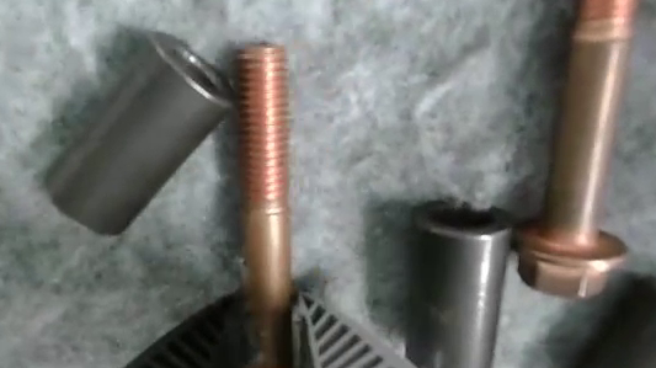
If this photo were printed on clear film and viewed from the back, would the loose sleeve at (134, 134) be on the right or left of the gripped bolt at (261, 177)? right
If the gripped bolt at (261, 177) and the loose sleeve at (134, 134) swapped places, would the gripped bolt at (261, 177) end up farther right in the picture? no
